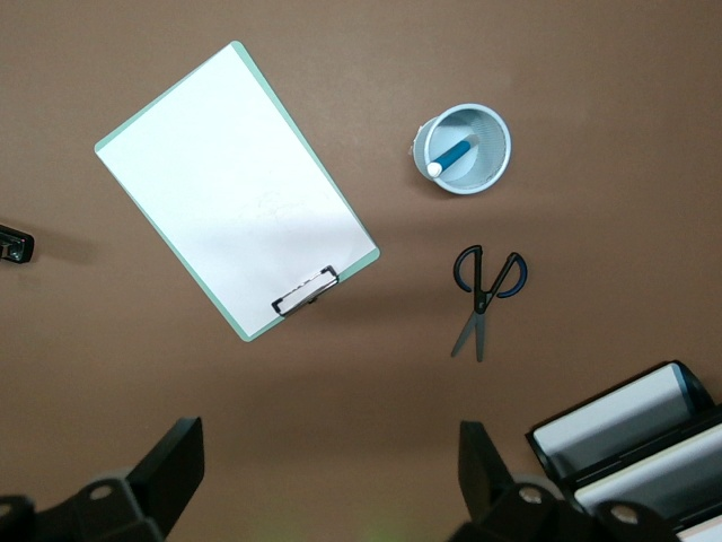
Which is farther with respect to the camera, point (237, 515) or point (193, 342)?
point (237, 515)

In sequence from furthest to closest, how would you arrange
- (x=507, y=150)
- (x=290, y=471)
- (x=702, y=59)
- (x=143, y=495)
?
(x=290, y=471)
(x=702, y=59)
(x=507, y=150)
(x=143, y=495)

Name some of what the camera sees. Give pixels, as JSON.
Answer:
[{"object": "pale blue mesh cup", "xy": [463, 148]}]

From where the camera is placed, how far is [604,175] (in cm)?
55.4

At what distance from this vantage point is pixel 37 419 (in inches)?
24.18

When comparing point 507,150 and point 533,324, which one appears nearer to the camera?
point 507,150

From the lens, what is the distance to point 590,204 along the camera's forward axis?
0.563 metres

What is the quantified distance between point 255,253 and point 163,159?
0.159 meters

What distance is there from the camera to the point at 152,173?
537 millimetres

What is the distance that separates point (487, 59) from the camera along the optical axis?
0.517 meters

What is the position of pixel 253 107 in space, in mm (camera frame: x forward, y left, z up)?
(522, 133, 198)

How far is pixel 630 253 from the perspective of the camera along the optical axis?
579 millimetres

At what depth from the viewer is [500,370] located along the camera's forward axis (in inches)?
24.24

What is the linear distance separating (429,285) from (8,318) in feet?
1.850

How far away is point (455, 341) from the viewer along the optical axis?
0.603m

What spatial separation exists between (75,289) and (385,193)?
42.6cm

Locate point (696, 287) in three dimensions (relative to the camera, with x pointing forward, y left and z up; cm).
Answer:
(59.3, -45.7, -1.9)

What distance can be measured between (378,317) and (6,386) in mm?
526
